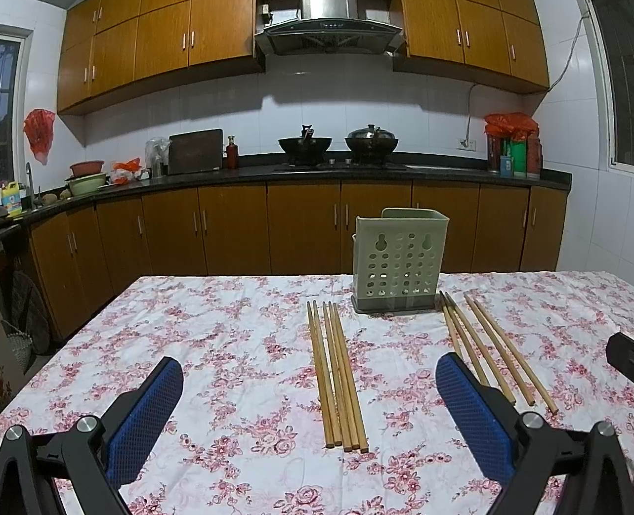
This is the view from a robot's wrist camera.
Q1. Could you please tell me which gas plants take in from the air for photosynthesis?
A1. Carbon dioxide

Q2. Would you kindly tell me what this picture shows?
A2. It shows a kitchen with chopsticks and a perforated holder on a table covered in a floral cloth, with gripper fingers in the foreground.

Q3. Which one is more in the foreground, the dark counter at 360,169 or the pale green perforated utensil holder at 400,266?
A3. the pale green perforated utensil holder

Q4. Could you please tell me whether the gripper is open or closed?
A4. It is open.

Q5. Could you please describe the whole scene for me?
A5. A table with a floral cloth stands in a kitchen, holding wooden chopsticks and a pale green perforated holder. Behind it, a dark counter with pans and other kitchen items runs along a white tiled wall, with brown wooden cabinets above and below. Black gripper parts with blue pads reach in from the bottom of the picture.

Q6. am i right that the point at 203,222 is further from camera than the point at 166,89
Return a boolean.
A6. false

